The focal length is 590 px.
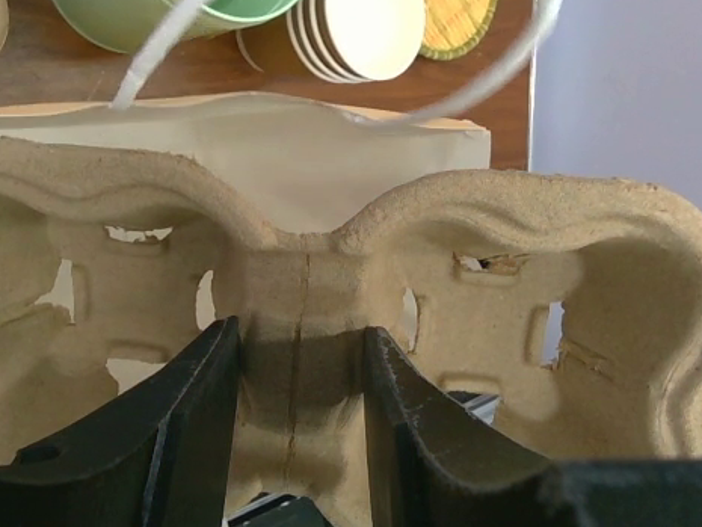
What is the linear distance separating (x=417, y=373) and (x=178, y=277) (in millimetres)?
95

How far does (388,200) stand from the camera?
13.5 cm

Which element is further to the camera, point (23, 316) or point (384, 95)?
point (384, 95)

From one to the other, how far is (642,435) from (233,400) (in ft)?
0.34

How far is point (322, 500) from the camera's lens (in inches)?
6.17

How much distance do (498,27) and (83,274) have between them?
23.77 inches

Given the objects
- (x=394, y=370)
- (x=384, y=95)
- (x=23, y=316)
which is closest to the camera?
(x=394, y=370)

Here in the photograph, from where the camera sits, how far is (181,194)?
13.3cm

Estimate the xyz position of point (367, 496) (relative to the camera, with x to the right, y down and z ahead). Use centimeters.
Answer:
(0.4, 6.2, 16.0)

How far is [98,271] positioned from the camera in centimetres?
17.6

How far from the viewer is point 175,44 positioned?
0.42 m

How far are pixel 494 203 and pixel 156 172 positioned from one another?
3.01 inches

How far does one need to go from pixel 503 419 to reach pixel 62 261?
0.14 meters

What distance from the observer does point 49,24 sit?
365mm

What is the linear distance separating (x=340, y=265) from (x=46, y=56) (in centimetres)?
33.0

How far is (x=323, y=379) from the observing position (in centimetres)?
14.6

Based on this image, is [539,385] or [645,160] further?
[645,160]

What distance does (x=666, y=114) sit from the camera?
2.193 feet

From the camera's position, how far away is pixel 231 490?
0.508 feet

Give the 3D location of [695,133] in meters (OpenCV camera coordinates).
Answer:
(0.380, -0.144, 0.651)

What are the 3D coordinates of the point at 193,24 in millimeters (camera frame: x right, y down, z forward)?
(-82, -124, 297)

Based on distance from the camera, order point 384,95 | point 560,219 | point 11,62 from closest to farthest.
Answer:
point 560,219 → point 11,62 → point 384,95

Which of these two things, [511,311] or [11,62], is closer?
[511,311]
